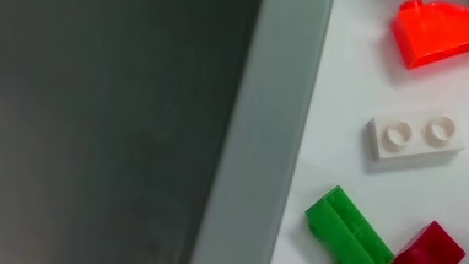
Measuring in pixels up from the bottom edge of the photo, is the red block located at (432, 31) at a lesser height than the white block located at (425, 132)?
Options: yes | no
no
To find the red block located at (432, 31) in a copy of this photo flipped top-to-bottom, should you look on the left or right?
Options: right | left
right
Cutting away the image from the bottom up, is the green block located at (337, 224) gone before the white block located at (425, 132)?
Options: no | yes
yes
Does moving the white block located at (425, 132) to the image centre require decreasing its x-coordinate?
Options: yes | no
yes
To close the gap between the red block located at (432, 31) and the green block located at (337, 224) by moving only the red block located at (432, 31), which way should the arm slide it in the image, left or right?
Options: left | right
left
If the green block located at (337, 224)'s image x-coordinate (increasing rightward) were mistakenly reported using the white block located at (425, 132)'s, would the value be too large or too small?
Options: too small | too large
too large
